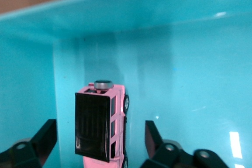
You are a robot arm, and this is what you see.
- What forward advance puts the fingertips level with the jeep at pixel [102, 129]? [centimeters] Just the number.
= 0.7
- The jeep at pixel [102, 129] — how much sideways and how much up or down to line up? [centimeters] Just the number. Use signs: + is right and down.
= -0.1, 0.8
